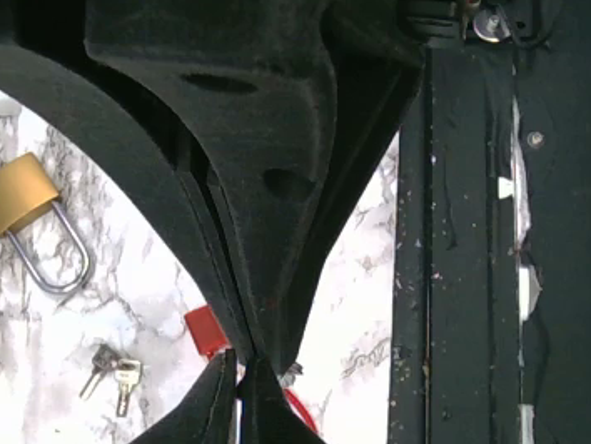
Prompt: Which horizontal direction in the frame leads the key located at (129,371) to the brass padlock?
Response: Left.

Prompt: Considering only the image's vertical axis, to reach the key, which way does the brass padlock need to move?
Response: Down.

